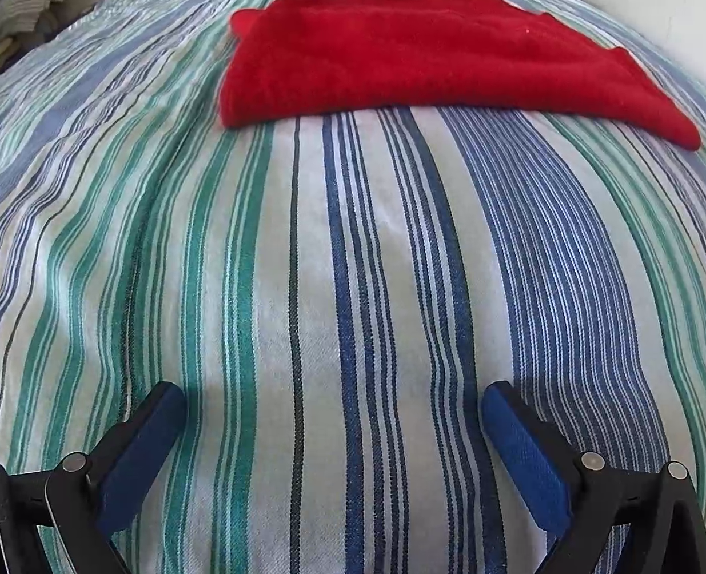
the striped bed at x=314, y=272 depth from viewpoint (millimeters)	107
